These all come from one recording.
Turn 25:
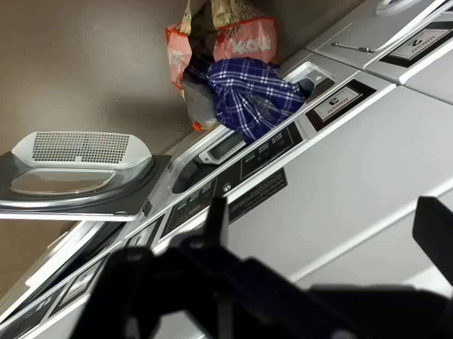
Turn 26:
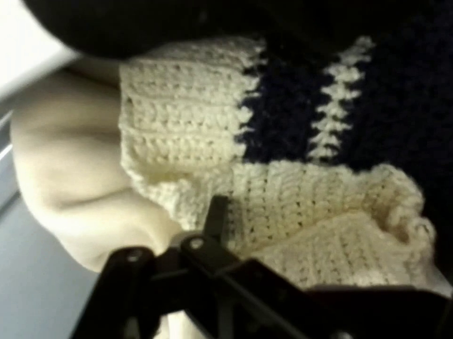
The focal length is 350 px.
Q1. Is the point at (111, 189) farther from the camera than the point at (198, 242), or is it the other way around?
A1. point at (111, 189)

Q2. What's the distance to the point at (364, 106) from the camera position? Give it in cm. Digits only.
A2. 13.9

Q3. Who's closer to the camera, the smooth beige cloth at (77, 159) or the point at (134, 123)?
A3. point at (134, 123)

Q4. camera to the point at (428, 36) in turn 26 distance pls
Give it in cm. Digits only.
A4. 12.3

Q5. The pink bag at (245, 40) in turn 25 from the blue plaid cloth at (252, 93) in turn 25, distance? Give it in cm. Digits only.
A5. 23.3

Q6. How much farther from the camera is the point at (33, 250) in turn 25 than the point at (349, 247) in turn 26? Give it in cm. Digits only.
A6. 182.1

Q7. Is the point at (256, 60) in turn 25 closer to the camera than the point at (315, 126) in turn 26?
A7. no

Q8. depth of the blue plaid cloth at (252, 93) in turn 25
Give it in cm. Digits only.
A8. 119.8

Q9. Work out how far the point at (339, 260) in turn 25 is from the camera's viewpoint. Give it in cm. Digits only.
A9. 29.7

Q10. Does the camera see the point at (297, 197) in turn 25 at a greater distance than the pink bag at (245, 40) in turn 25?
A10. no

